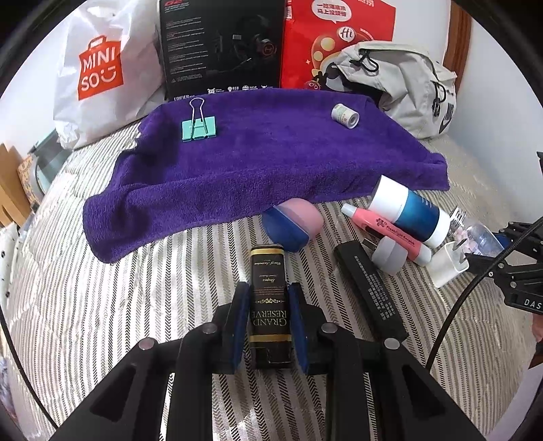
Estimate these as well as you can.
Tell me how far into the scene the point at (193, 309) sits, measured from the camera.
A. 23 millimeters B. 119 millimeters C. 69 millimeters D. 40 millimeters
B

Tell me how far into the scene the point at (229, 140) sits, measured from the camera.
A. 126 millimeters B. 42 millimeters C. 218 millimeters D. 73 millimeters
C

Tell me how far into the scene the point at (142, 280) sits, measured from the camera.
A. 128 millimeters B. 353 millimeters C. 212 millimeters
A

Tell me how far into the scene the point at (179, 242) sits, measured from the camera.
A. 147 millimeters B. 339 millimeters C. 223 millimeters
A

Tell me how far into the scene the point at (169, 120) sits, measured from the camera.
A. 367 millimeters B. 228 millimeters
B

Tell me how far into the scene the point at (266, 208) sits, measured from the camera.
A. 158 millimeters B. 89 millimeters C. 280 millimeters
A

